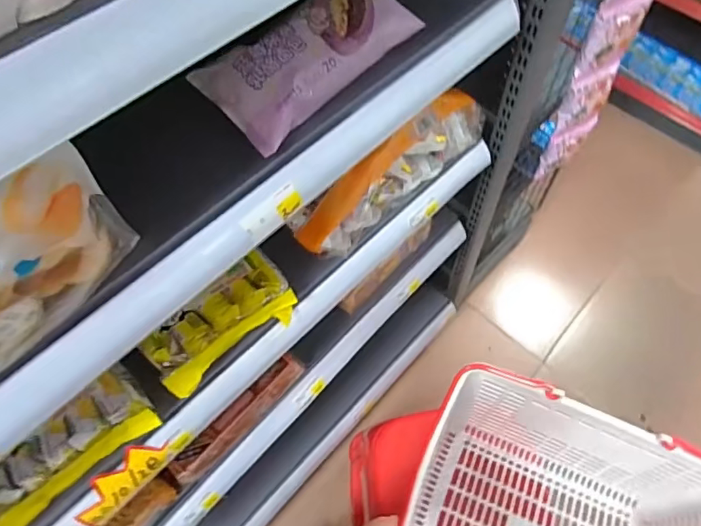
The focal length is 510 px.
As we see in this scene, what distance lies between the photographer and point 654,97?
1.73 meters

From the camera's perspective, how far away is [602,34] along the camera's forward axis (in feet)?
2.39

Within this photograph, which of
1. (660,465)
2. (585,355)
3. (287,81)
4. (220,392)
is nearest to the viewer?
(287,81)

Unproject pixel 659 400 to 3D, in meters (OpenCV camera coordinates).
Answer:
(0.880, 0.390, 1.384)

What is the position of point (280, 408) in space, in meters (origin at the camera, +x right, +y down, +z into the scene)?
(-0.110, 0.244, 0.890)

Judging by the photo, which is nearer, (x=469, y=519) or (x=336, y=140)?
(x=336, y=140)

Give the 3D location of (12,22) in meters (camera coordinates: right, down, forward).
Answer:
(-0.154, -0.112, 0.251)

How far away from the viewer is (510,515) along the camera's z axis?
2.752 ft

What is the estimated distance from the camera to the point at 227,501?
3.764 feet

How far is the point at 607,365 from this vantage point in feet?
4.87

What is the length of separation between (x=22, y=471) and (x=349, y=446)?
0.90 m

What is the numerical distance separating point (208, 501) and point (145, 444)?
30.3cm

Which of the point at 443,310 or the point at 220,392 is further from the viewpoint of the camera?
the point at 443,310

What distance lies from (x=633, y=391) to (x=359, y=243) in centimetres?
115.1

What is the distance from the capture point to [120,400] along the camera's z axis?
1.921 feet

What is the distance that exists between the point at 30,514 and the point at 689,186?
211.9cm

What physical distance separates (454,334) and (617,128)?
43.82 inches

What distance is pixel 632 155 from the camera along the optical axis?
1884 millimetres

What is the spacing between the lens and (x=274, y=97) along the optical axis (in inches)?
17.71

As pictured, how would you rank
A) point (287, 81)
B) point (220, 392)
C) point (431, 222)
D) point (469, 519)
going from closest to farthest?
point (287, 81) < point (220, 392) < point (469, 519) < point (431, 222)

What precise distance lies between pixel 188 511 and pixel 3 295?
0.62 metres

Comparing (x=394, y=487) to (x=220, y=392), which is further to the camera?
(x=394, y=487)

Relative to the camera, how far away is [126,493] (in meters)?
0.62
